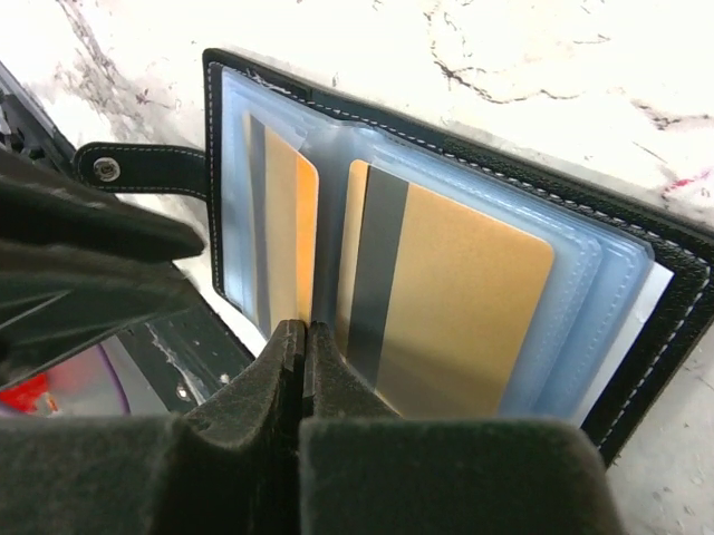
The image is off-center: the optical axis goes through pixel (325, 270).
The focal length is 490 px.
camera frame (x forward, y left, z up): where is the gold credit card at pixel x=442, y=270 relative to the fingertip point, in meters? (-0.037, -0.032, 0.019)
